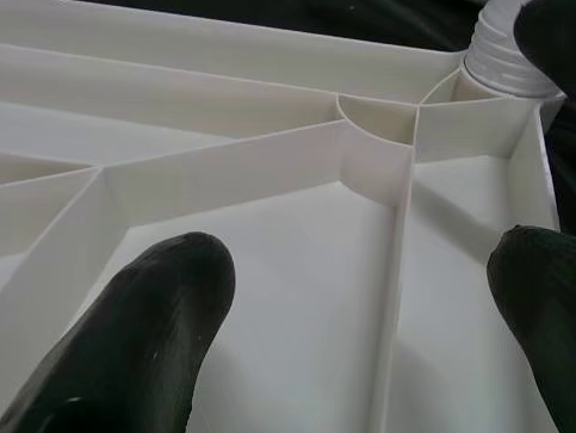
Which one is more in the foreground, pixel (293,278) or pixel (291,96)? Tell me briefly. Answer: Of pixel (293,278) and pixel (291,96), the lower depth value goes to pixel (293,278).
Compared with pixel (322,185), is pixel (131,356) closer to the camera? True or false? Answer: true
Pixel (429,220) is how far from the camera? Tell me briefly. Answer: Looking through the camera, pixel (429,220) is about 18.2 cm away.
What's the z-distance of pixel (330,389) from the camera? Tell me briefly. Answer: The distance from the camera to pixel (330,389) is 13.4 cm.
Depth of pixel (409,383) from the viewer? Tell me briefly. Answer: The distance from the camera to pixel (409,383) is 13.2 cm.
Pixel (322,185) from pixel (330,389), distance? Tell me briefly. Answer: The actual distance between pixel (322,185) and pixel (330,389) is close to 8.7 cm.
